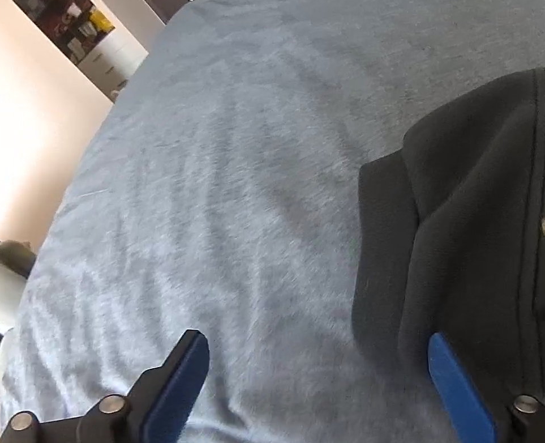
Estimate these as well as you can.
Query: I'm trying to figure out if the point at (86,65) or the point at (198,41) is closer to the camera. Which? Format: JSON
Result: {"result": "point at (198,41)"}
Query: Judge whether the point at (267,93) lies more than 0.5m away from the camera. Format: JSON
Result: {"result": false}
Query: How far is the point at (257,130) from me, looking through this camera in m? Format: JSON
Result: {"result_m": 0.309}
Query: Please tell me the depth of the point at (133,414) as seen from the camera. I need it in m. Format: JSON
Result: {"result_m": 0.068}
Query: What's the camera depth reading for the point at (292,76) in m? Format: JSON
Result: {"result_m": 0.334}
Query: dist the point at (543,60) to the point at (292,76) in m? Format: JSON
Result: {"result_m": 0.235}
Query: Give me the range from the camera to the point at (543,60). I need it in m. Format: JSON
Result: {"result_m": 0.179}
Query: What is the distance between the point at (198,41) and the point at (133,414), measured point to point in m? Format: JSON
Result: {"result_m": 0.726}
